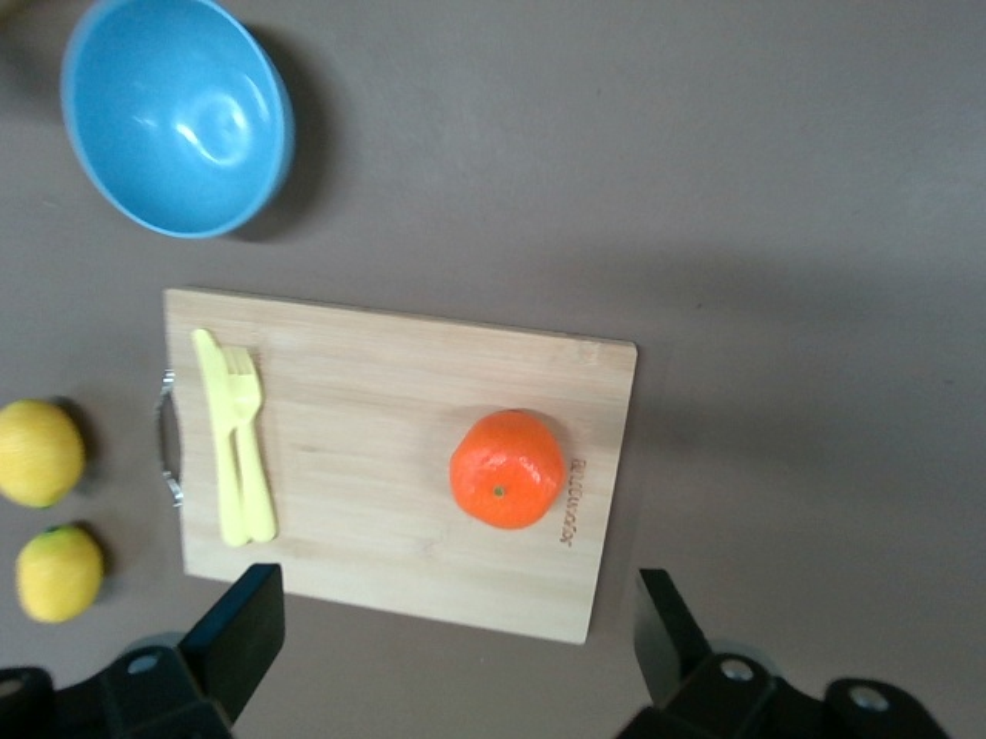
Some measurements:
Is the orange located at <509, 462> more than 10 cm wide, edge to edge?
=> no
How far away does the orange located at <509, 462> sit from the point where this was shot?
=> roughly 362 mm
